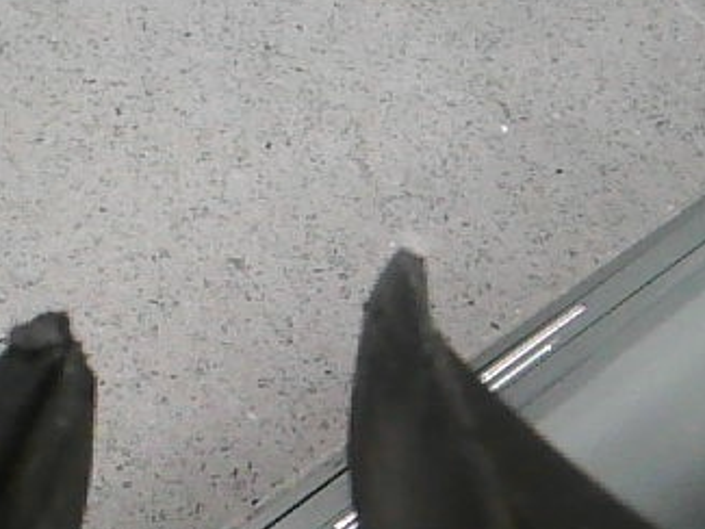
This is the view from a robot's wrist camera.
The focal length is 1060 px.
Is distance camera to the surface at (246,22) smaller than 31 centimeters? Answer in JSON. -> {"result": false}
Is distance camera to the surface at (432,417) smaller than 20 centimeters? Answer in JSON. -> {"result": true}
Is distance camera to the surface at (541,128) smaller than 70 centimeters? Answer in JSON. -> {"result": true}
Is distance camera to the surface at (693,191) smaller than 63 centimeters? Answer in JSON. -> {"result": true}
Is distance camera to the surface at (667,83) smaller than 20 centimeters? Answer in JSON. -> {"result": false}
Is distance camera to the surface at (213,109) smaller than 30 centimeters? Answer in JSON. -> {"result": false}
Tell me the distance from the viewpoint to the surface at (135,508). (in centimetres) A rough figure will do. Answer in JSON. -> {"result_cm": 36}
